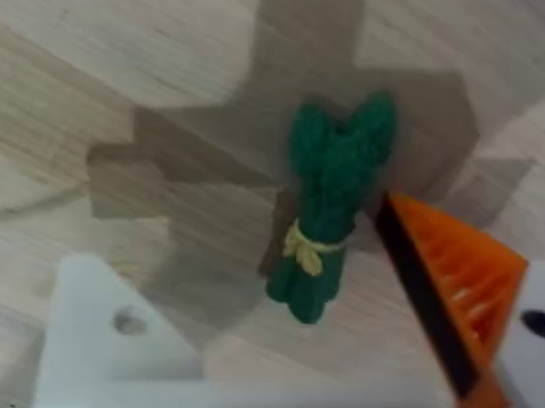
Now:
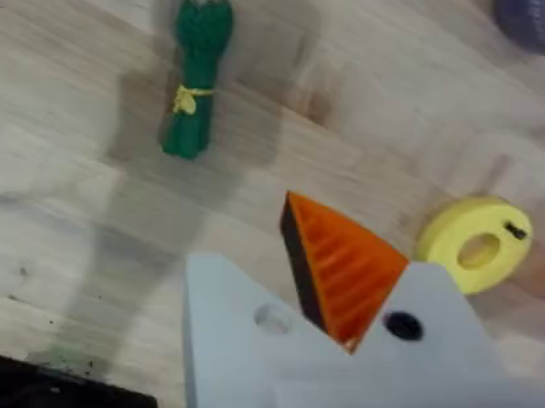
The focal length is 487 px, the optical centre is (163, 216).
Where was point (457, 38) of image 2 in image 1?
out of view
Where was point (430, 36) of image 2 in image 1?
out of view
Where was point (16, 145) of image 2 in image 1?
out of view
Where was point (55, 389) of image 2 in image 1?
out of view
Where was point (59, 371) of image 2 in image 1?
out of view
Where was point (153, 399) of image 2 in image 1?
out of view
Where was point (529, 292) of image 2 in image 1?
out of view
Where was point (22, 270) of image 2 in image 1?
out of view
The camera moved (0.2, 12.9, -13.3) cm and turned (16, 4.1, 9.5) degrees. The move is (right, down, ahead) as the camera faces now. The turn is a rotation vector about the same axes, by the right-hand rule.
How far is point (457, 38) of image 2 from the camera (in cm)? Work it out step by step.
Same point in image 1: out of view, so can't triangulate
Estimated depth ≈ 33.0 cm
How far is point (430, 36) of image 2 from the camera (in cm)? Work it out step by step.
Same point in image 1: out of view, so can't triangulate
Estimated depth ≈ 32.8 cm
